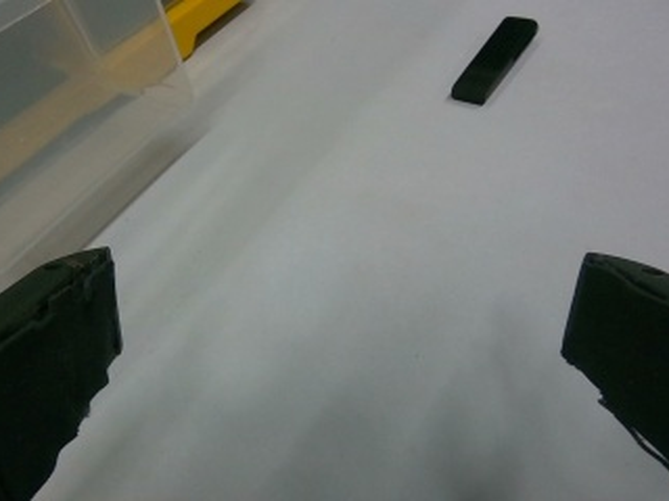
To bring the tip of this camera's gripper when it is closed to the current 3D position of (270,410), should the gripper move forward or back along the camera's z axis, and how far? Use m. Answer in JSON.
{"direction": "forward", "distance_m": 0.023}

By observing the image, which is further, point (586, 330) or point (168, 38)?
point (168, 38)

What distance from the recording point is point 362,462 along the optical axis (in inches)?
4.95

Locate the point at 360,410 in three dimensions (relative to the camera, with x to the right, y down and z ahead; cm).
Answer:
(0.7, 4.7, 13.4)

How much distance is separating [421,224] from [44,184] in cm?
14.1

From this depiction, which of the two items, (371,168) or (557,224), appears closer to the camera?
(557,224)

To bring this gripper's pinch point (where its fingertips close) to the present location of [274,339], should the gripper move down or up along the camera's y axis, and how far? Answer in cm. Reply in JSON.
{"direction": "down", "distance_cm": 2.2}

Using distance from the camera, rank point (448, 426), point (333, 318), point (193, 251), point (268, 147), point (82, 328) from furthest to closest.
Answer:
1. point (268, 147)
2. point (193, 251)
3. point (333, 318)
4. point (448, 426)
5. point (82, 328)

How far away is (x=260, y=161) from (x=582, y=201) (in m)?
0.131

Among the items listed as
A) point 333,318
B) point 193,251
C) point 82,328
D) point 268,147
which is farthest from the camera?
point 268,147

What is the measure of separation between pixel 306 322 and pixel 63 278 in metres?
0.093

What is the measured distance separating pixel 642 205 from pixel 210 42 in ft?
0.821

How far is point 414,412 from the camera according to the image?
0.435 feet

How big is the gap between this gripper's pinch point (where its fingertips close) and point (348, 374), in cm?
4.2

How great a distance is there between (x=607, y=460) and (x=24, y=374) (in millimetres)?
133

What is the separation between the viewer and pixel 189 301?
6.49 inches

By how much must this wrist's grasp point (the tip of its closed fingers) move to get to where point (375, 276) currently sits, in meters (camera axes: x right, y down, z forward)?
(0.013, 0.002, 0.048)

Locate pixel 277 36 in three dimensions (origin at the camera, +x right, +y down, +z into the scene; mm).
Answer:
(-36, -132, 277)

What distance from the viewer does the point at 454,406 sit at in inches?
5.22

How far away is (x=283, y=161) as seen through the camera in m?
0.205

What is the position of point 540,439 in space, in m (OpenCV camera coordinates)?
(0.055, 0.051, 0.125)

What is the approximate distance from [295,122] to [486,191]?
0.097 m

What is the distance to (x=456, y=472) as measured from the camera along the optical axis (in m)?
0.122

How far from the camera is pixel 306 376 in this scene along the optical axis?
0.142 meters

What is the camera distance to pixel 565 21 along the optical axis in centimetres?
24.3

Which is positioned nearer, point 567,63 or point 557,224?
point 557,224

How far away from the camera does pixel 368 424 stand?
0.132m
